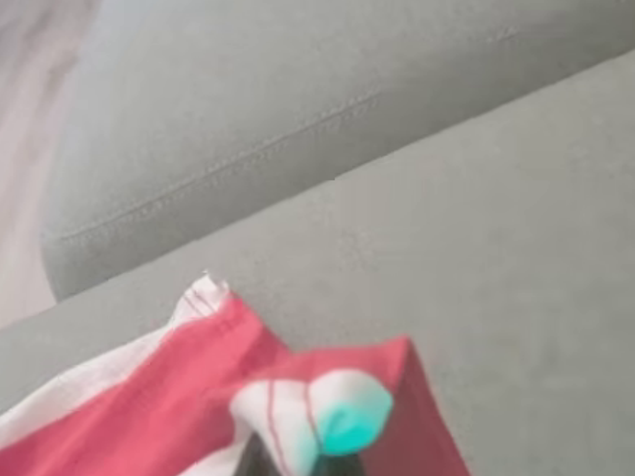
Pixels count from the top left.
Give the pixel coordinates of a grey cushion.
(374,26)
